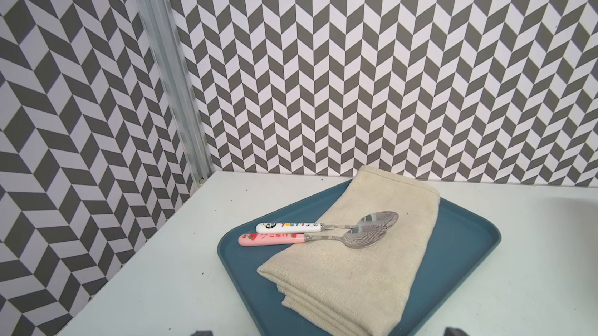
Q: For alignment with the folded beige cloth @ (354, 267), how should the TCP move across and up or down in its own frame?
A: Right by 50 millimetres; down by 95 millimetres.
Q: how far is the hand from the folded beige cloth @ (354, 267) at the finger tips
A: 171 millimetres.
